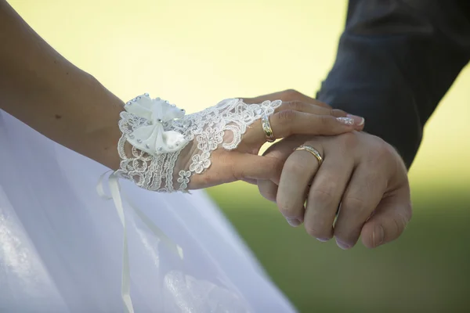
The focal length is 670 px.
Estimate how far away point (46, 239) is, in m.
0.47
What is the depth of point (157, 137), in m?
0.47
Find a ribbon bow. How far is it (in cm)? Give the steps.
Position in the image: (156, 126)
Opposite edges: (139, 95), (169, 152)
Apparent span = √((169 - 139)² + (152 - 95)²) = 64 px
Actual span ≈ 4.5 cm
Depth = focal length · actual span / apparent span = 670 · 4.5 / 64 = 47.1 cm
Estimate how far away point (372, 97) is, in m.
0.56
